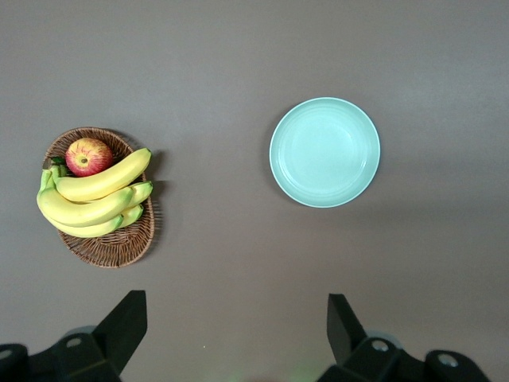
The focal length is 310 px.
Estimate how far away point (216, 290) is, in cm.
65.2
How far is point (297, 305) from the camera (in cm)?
64.7
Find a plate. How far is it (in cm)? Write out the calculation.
Location: (324, 154)
Opposite edges: (324, 97), (324, 207)
Span in pixels = 207 - 97 = 110 px
Physical span ≈ 19.9 cm
Distance = focal length × physical span / span in pixels = 310 × 19.9 / 110 = 56.1 cm
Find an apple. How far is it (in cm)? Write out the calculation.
Location: (89, 155)
Opposite edges: (66, 163), (109, 149)
Span in pixels = √((109 - 66)² + (163 - 149)²) = 45 px
Physical span ≈ 7.7 cm
Distance = focal length × physical span / span in pixels = 310 × 7.7 / 45 = 53.0 cm
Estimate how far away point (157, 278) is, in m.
0.654
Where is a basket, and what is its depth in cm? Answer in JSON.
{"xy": [115, 250], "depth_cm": 63.2}
